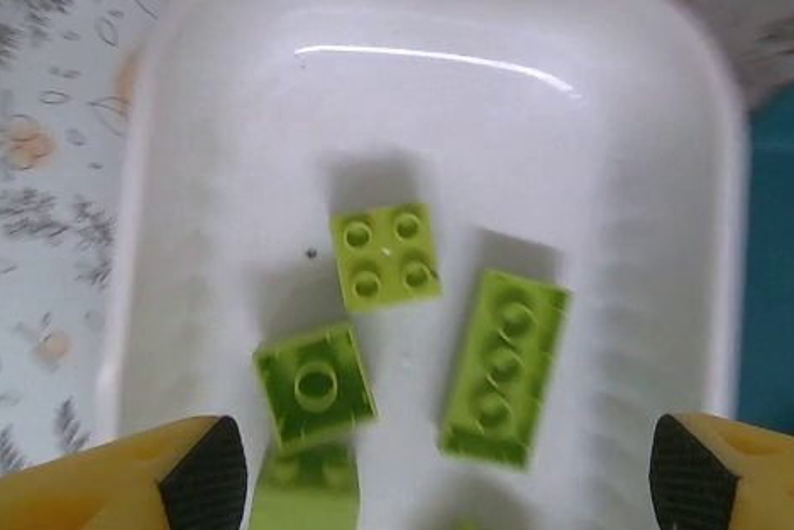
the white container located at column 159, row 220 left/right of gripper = Left.
